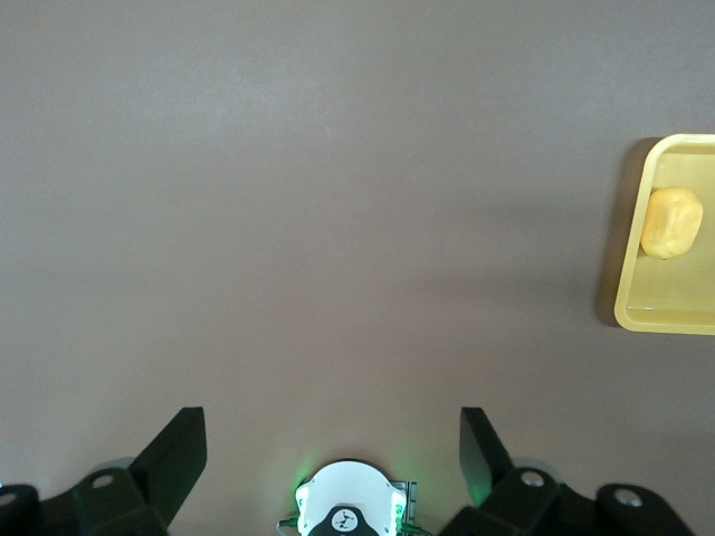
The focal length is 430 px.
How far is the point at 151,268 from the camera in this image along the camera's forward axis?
2.132 ft

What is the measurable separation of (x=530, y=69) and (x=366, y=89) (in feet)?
0.669

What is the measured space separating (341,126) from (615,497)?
539 mm

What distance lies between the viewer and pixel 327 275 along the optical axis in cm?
62.8

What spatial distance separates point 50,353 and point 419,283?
61.2 centimetres

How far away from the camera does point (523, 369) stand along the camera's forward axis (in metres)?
0.644

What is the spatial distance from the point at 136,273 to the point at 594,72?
687mm

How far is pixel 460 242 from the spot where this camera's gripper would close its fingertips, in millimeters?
472

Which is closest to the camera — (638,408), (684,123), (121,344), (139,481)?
(139,481)

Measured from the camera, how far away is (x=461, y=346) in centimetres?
64.2

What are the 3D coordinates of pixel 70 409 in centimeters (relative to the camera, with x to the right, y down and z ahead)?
(-49.7, 23.4, 73.5)

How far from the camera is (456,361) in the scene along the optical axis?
0.649 m

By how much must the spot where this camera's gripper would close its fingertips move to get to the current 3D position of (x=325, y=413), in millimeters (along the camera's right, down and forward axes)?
(-46, 164, 528)

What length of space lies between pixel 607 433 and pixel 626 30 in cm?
56.1

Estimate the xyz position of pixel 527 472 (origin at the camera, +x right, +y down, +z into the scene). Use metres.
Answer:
(0.042, 0.050, 0.107)

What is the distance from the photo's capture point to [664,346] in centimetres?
61.6

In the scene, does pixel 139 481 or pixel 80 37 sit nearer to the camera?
pixel 139 481

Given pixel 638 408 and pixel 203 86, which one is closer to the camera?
pixel 203 86

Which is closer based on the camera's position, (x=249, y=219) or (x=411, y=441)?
(x=249, y=219)

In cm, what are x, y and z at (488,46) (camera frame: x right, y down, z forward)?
(15.8, -27.9, 53.0)

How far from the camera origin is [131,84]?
0.578 meters

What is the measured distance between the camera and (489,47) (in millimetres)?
530

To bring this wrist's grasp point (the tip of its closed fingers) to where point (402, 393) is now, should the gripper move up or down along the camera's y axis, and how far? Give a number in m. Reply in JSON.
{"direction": "down", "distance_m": 0.125}

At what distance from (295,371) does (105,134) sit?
1.434 feet

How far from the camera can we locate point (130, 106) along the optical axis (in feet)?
1.922

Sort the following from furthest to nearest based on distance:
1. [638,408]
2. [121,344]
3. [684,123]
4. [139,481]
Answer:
[121,344] > [638,408] > [684,123] > [139,481]

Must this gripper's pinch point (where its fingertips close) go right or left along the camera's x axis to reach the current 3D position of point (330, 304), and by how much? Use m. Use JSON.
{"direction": "left", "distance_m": 0.035}
